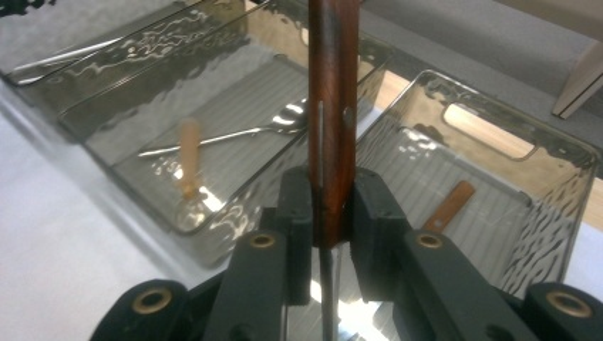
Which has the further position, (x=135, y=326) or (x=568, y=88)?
(x=568, y=88)

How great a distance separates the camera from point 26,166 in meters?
0.29

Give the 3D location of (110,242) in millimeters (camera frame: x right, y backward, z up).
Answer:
(-159, -256, -59)

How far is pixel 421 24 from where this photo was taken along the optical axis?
1744 mm

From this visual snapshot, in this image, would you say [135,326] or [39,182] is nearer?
[135,326]

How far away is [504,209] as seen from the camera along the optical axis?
0.29 meters

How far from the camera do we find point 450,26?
5.765 ft

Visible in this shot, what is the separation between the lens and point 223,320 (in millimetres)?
47

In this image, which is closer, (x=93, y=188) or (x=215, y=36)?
(x=93, y=188)

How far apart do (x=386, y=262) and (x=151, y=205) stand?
228 millimetres

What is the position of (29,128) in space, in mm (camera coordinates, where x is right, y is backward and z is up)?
(-282, -318, 45)

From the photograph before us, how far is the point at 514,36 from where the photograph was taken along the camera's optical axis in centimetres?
174.1

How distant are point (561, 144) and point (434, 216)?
4.64 inches

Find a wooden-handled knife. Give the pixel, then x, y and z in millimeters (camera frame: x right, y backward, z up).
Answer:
(330, 107), at (8, -84, 18)

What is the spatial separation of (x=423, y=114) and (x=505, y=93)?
1454 mm

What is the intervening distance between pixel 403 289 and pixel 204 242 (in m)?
0.16

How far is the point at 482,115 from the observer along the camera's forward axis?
0.927 ft

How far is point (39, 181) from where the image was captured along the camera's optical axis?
28.5 centimetres
